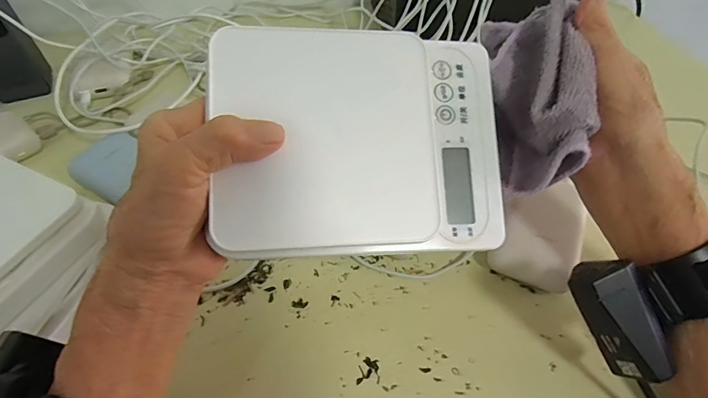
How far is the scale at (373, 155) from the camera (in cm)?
23.4
